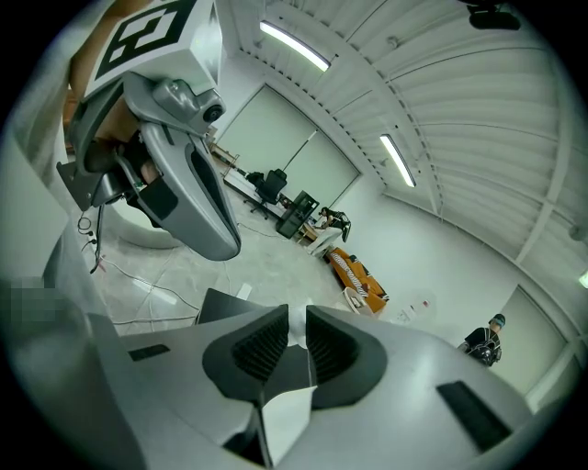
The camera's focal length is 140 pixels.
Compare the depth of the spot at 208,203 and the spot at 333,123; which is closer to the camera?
the spot at 208,203

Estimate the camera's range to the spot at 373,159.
318 cm

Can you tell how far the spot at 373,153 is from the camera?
297 cm

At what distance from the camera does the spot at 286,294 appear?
166 cm

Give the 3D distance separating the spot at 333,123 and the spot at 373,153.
127 cm

